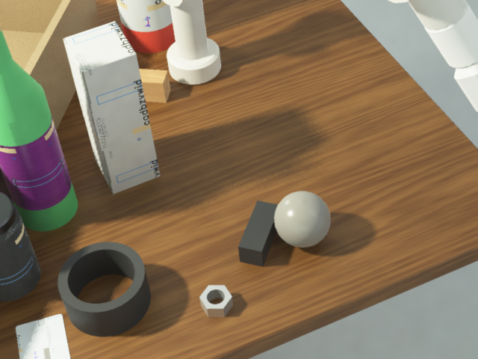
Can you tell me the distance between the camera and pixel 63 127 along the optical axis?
1257 mm

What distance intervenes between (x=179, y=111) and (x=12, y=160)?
0.30 metres

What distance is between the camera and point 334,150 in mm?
1188

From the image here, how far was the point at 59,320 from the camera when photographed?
3.389 ft

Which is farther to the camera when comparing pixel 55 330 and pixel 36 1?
pixel 36 1

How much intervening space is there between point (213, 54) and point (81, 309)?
0.46 metres

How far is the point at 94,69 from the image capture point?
1.02 metres

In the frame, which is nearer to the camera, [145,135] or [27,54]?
[145,135]

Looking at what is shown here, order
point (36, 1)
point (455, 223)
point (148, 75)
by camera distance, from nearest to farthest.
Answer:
point (455, 223)
point (148, 75)
point (36, 1)

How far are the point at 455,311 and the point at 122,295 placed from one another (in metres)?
1.16

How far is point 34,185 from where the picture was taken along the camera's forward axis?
1.07 metres

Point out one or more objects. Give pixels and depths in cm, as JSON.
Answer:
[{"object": "block", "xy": [155, 85], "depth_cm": 125.6}]

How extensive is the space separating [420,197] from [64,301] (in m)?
0.45

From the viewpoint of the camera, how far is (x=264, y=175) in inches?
45.93

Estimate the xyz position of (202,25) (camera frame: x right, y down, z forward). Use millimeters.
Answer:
(-50, -214, 1252)

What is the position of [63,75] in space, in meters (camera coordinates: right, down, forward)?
(-0.245, -0.145, 1.261)

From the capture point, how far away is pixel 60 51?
1.24 m

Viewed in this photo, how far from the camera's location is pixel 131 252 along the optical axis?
1033 millimetres
